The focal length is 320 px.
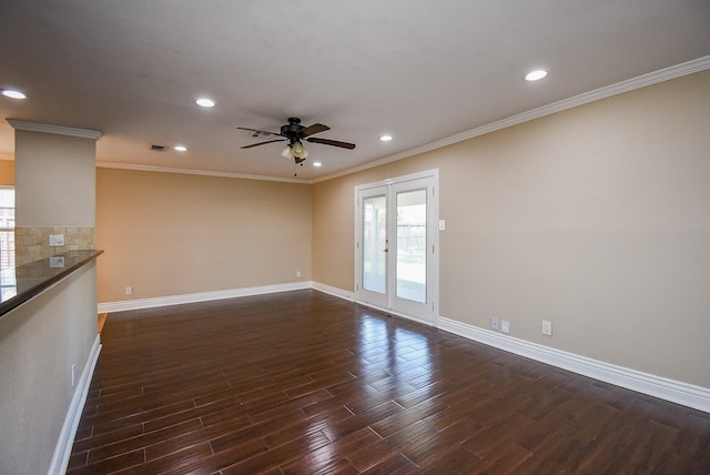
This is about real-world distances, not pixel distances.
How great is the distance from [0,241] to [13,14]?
5068mm

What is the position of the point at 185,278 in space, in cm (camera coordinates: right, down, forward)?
(-321, 77, 606)

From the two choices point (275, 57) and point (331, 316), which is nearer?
point (275, 57)

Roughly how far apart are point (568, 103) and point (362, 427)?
3.37m

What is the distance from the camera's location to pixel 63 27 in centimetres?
190

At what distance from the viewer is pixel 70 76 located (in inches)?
98.6

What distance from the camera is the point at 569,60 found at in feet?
7.64

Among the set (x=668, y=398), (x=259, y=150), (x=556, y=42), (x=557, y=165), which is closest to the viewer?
(x=556, y=42)

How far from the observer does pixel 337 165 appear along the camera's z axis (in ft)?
19.4

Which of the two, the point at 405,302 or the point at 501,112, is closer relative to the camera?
the point at 501,112

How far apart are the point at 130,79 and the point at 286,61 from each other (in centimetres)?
132

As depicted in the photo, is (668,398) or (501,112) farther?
(501,112)

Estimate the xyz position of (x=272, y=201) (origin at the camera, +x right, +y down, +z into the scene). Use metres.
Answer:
(-1.82, -0.79, 7.04)

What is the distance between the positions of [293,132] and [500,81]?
1982 millimetres

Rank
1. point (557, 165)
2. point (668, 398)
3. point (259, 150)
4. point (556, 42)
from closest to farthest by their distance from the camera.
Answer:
1. point (556, 42)
2. point (668, 398)
3. point (557, 165)
4. point (259, 150)

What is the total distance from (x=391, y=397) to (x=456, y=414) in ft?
1.69

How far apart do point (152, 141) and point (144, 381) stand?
302cm

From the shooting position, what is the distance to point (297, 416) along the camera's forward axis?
234 centimetres

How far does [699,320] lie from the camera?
2.40 meters

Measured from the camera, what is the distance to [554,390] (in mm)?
2723

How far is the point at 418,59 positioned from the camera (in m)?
2.29

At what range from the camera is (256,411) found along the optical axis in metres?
2.42

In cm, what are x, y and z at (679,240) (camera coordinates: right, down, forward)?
(252, 2, 248)
